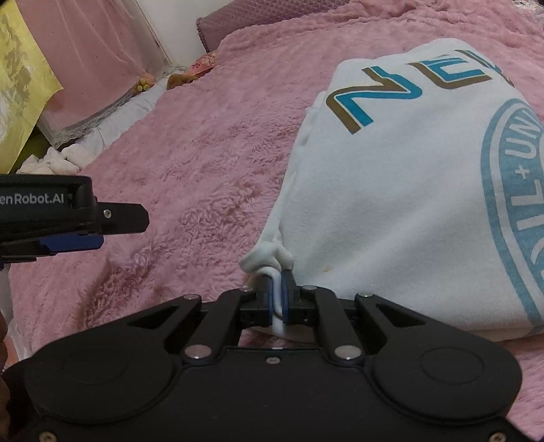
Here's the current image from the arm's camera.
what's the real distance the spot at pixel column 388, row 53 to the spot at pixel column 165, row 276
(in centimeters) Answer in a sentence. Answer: The straight-line distance between the spot at pixel column 388, row 53 and the spot at pixel column 165, row 276 is 55.0 centimeters.
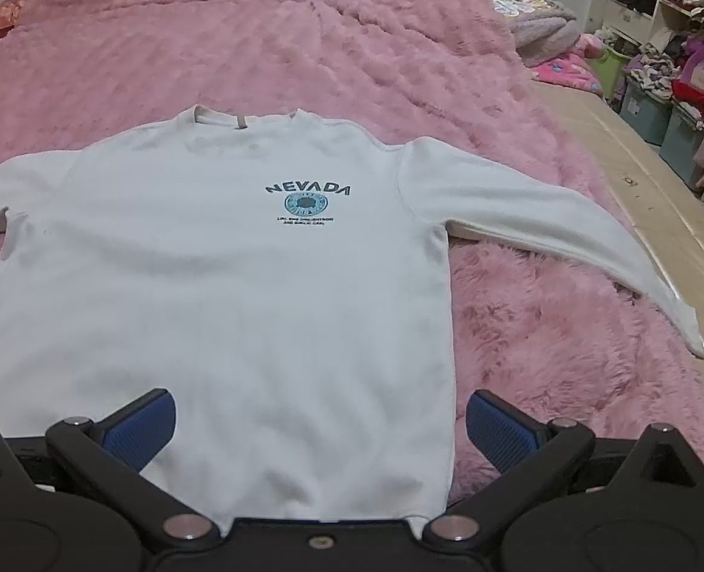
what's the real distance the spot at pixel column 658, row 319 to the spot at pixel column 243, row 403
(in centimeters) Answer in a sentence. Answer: The straight-line distance between the spot at pixel column 658, row 319 and the spot at pixel column 243, row 403 is 42.9 centimeters.
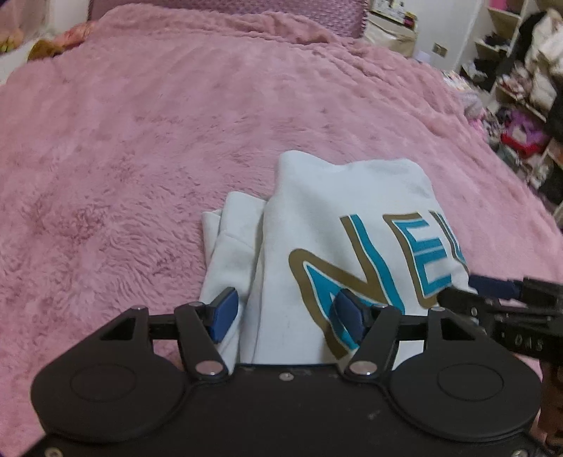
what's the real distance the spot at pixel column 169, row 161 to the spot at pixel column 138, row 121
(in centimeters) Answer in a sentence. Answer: The straight-line distance between the spot at pixel column 169, row 161 and the spot at pixel column 138, row 121 is 11.7 centimeters.
